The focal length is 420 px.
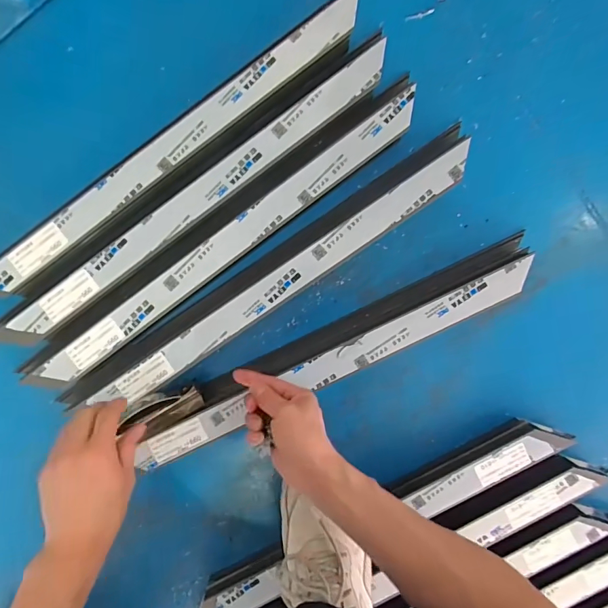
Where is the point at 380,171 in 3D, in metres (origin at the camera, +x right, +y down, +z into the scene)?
(0.100, -0.174, 0.552)

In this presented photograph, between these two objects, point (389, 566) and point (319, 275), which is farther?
point (319, 275)

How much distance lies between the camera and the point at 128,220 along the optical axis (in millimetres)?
509

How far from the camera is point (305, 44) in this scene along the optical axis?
1.640ft

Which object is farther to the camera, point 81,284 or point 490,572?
point 81,284

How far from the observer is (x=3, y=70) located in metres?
0.537

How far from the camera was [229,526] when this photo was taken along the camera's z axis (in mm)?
580

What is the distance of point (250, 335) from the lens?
567 mm

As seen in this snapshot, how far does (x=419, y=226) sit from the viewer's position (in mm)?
563

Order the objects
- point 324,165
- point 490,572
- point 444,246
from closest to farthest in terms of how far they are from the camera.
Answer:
point 490,572
point 324,165
point 444,246

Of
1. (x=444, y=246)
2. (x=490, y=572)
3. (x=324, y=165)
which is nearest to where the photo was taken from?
(x=490, y=572)

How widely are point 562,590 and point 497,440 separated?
0.211 m

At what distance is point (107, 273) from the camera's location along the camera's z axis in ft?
1.677

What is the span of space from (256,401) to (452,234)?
337mm

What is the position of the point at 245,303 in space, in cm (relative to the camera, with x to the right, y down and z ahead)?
(-7.3, 0.0, 51.8)

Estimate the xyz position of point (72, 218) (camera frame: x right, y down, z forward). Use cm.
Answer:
(-27.9, -10.3, 50.5)

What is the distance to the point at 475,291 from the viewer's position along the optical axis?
1.709 feet

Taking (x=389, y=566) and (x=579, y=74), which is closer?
(x=389, y=566)

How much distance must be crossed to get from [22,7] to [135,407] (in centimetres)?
51.5

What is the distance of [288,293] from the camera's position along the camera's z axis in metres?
0.521

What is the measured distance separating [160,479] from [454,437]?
1.351 feet

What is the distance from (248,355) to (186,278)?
0.134 meters

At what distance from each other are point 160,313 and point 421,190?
355 mm
